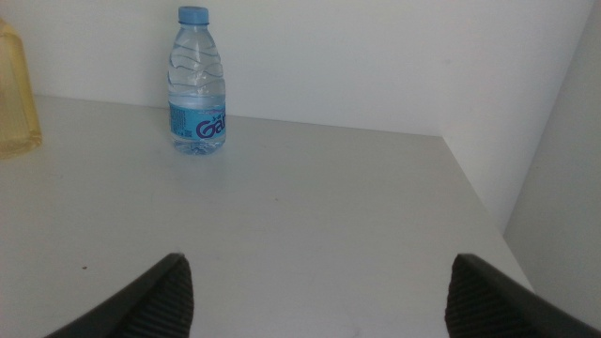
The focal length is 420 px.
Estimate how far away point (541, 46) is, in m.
0.589
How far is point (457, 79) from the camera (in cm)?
61.3
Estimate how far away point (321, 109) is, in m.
0.639
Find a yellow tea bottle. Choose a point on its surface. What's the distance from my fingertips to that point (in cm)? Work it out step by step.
Where the fingertips would meet: pixel (321, 285), depth ≈ 11.9 cm
Yellow tea bottle: pixel (20, 125), depth ≈ 48.3 cm
Forward = object depth - fingertip depth = 48.3 - 11.9 = 36.4 cm
Right of the fingertips ≈ -31.9 cm
Down from the fingertips ≈ -8.4 cm
Distance = √(forward² + right² + down²) = √(36.4² + (-31.9)² + (-8.4)²) = 49.1 cm
